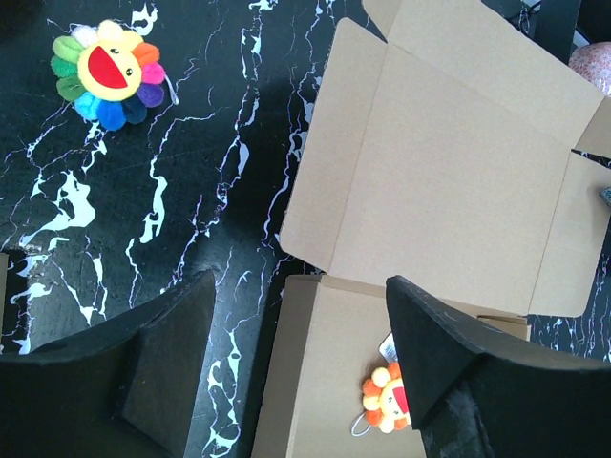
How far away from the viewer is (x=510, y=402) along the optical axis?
63mm

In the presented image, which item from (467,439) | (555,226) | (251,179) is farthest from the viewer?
(555,226)

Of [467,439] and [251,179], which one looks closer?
[467,439]

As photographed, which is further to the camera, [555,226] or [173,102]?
[555,226]

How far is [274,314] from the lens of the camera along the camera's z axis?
1.064ft

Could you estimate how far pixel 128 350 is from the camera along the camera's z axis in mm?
78

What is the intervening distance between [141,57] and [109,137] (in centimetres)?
6.2

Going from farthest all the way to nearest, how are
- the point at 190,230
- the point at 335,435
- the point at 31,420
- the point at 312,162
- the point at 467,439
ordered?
the point at 335,435, the point at 190,230, the point at 312,162, the point at 467,439, the point at 31,420

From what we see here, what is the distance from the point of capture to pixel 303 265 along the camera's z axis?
0.338 meters

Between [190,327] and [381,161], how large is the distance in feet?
0.702

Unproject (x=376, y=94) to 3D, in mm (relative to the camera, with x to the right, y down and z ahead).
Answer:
(52, -103, 278)

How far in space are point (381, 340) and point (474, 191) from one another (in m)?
0.169

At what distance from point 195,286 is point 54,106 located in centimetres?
21.6

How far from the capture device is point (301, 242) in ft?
0.828

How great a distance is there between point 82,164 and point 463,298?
0.331m

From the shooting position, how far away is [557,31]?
17.26 inches

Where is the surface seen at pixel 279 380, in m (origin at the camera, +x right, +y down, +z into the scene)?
(-0.022, 0.118, 0.297)

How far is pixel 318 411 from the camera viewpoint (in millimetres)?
340

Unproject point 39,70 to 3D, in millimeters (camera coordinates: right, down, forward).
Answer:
(-182, -111, 250)

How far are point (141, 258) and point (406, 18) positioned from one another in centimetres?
26.6

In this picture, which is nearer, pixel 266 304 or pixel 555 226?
pixel 266 304

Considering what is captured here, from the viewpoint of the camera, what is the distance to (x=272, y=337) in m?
0.323

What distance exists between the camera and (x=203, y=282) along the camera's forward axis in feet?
0.431
